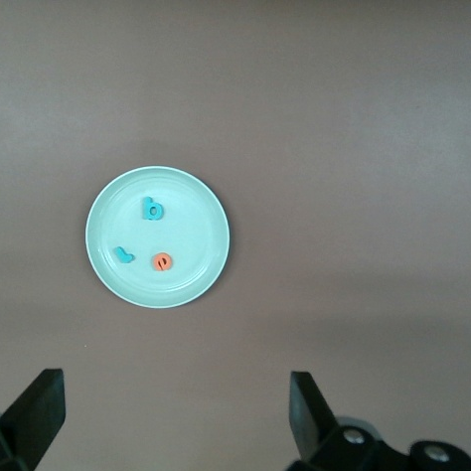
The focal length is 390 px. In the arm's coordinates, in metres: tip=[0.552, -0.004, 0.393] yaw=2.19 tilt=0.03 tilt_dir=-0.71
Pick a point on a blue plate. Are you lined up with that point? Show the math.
Blue plate: pixel (154, 211)
Going straight down, the gripper lands at: (204, 248)
Offset right in the image ≈ -0.069 m
Offset up in the image ≈ 0.054 m
Image right, in the arm's axes = (cos(yaw), sin(yaw)) = (cos(2.19), sin(2.19)) = (-0.580, 0.814)
Image up, in the arm's axes = (-sin(yaw), cos(yaw)) = (-0.814, -0.580)
Move = offset right × image right + offset up × image up = -0.069 × (-0.580, 0.814) + 0.054 × (-0.814, -0.580) = (-0.004, -0.087) m
New position = tip + move = (0.552, -0.004) + (-0.004, -0.087) = (0.548, -0.091) m
Length of the move = √((-0.004)² + (-0.087)²) = 0.087 m
Lined up (within 0.02 m)? 0.087 ≥ 0.02, so no
